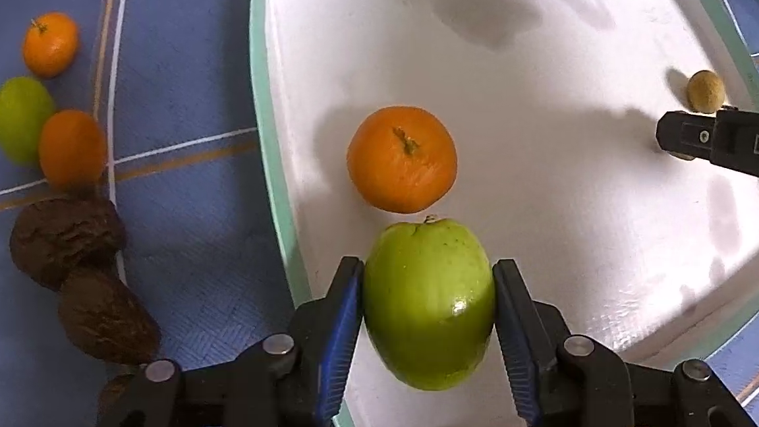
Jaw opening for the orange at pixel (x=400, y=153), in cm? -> The orange at pixel (x=400, y=153) has a width of 3.7 cm.
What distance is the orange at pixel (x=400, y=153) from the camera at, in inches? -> Seen from the camera, the orange at pixel (x=400, y=153) lies at a depth of 5.2 in.
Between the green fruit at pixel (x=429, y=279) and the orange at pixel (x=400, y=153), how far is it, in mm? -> distance from the orange at pixel (x=400, y=153) to the green fruit at pixel (x=429, y=279) is roughly 47 mm
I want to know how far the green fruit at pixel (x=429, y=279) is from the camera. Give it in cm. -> From where the picture was taken, the green fruit at pixel (x=429, y=279) is about 9.9 cm away.
